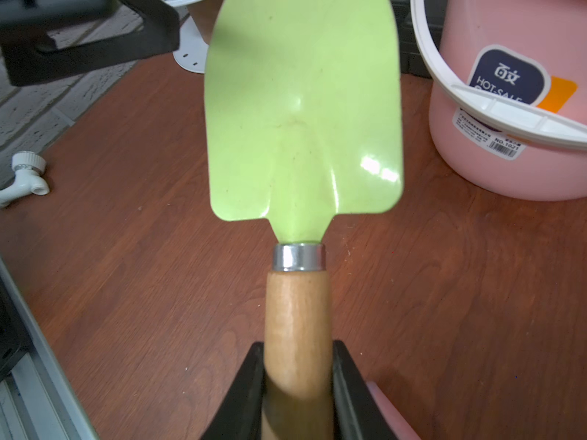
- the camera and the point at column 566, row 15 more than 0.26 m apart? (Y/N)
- N
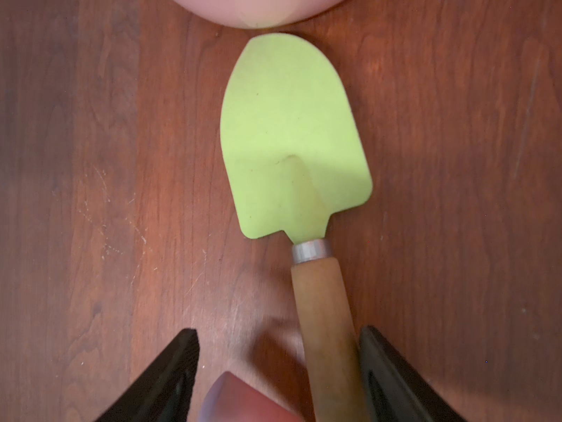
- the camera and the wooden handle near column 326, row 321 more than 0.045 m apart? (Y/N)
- Y
